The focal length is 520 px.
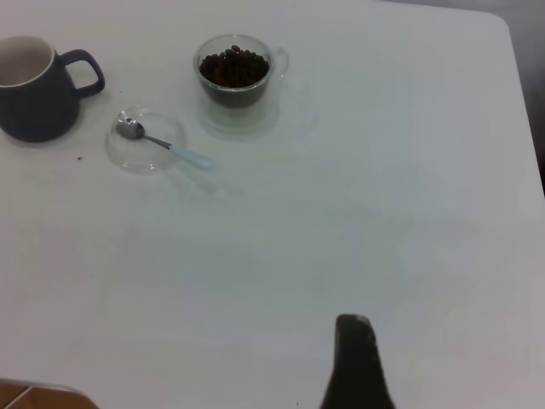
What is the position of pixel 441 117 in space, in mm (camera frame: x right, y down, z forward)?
(205, -109, 618)

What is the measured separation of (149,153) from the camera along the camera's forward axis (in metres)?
0.57

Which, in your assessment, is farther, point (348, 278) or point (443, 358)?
point (348, 278)

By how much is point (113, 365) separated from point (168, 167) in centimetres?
21.6

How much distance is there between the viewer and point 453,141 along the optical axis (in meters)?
0.60

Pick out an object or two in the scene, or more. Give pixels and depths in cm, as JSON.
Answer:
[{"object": "spoon", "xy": [183, 153], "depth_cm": 57.6}]

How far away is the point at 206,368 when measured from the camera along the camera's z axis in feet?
1.49

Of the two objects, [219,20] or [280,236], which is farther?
[219,20]

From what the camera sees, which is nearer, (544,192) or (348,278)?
(348,278)

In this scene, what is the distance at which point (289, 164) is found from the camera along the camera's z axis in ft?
1.89

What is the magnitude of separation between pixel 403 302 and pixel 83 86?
442 mm

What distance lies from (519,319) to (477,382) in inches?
3.02

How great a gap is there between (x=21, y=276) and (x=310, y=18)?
48.2 centimetres

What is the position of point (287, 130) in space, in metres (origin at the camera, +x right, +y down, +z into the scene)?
(0.022, -0.091, 0.601)

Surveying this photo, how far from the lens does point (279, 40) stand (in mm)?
681

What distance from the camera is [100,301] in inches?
19.08

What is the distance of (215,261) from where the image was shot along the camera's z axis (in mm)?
510

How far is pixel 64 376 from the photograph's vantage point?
0.45 metres
